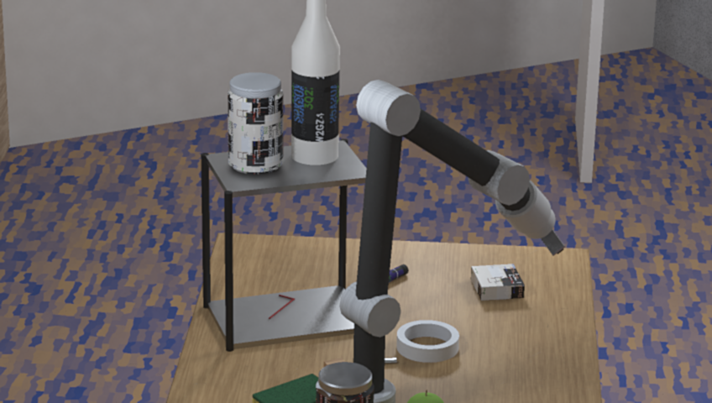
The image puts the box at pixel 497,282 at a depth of 3.5 m.
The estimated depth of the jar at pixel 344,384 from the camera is 2.9 m.
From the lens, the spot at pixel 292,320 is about 3.4 m away.
